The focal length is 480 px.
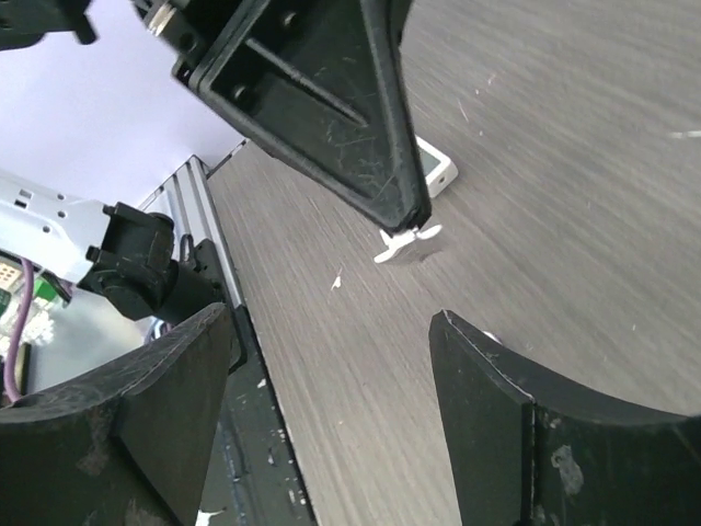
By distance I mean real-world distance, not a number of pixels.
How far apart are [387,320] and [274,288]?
5.77 inches

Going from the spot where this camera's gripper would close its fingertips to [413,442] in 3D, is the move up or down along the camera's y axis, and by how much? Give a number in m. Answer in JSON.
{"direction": "down", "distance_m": 0.108}

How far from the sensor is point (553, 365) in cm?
30.5

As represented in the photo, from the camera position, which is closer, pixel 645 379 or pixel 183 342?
pixel 183 342

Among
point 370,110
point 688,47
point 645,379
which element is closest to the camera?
point 370,110

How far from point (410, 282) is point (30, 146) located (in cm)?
57.6

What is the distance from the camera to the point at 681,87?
0.35 meters

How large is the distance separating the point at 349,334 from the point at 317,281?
76 millimetres

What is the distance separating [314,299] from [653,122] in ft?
1.01

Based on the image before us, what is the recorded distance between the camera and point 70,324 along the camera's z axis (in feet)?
2.30

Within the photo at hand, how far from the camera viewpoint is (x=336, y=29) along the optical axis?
157mm

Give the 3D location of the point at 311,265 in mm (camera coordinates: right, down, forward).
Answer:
(-39, 3, 474)

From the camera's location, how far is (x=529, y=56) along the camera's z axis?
1.462 ft

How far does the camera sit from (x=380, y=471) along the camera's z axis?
334 millimetres

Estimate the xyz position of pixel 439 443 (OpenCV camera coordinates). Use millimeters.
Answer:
(60, 122, 321)

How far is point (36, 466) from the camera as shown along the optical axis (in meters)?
0.05

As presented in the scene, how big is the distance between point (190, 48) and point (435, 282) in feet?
0.90

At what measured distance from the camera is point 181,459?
0.10 m

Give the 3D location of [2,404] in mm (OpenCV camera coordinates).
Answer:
(-500, 204, 660)

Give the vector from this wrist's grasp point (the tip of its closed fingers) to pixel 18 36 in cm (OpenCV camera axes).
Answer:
(-14.8, -12.3, 6.6)

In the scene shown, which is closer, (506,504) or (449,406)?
(506,504)

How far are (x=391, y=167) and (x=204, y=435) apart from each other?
9.3 cm

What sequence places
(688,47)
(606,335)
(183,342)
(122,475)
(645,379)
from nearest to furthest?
(122,475) → (183,342) → (645,379) → (606,335) → (688,47)

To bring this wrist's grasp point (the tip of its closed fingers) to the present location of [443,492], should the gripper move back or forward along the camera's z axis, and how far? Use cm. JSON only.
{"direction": "forward", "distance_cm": 15.5}

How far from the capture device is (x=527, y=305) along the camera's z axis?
0.33 m

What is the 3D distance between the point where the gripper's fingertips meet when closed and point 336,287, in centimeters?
29.2

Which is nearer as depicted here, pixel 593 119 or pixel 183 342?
pixel 183 342
